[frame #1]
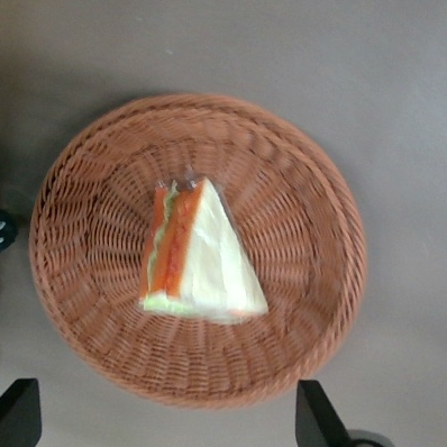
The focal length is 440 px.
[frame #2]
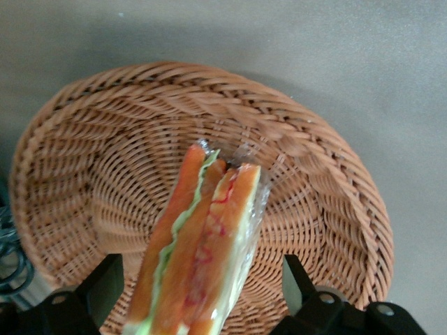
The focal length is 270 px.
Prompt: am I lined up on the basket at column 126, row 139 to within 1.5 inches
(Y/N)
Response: N

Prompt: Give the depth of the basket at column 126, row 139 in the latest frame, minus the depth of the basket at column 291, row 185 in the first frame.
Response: -6.7 inches

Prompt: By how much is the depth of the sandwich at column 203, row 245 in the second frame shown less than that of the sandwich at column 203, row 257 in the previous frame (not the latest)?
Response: 6.7 inches

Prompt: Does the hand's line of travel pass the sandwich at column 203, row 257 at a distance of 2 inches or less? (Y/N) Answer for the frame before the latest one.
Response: Y

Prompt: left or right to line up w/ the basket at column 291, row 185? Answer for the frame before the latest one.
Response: Right

